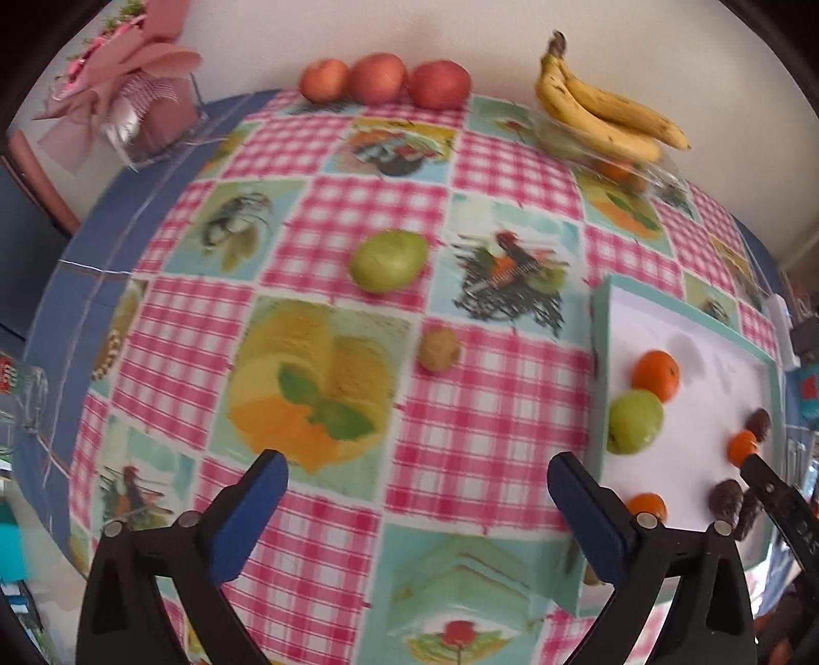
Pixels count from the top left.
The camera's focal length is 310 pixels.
Pulling the green fruit @ x=635, y=414 toward the side edge of the photo it's closest to: right or left?
right

If someone looked at this image through the back of the sheet, on which side of the small round brown fruit @ x=439, y=349 would they see the green fruit @ x=635, y=414, left or right?
left

